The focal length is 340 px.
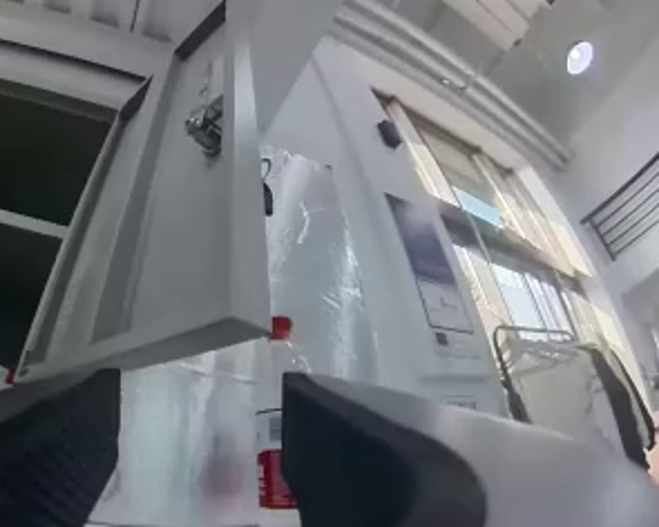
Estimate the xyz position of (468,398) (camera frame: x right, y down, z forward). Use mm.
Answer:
(525, 492, 1287)

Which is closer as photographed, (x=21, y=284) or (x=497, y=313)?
(x=21, y=284)

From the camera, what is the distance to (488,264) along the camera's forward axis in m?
2.630

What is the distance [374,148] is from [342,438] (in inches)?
81.45

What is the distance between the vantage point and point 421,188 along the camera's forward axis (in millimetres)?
2056

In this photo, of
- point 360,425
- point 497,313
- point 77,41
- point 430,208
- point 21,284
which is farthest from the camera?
point 497,313

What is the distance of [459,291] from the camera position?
1.657 meters

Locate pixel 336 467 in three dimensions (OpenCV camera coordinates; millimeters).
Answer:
(4, 46, 75)

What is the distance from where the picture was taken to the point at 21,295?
1.242ft

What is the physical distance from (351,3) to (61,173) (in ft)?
12.351

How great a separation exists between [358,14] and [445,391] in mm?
3642

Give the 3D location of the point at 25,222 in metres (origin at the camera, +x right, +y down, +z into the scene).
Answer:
(-0.369, -0.042, 0.301)

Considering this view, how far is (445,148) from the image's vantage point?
4280 millimetres

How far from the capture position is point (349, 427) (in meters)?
0.073

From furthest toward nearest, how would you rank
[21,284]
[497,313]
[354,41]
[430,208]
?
[354,41], [497,313], [430,208], [21,284]

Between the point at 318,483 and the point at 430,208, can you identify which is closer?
the point at 318,483

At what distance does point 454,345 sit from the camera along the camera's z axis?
4.601 feet

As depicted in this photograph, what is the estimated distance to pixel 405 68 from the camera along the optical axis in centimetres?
378.3

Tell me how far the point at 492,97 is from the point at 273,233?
4956 mm

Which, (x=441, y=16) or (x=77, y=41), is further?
(x=441, y=16)

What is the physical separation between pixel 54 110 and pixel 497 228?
10.992 ft

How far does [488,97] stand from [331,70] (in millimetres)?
2943

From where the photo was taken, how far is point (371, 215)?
5.074 ft
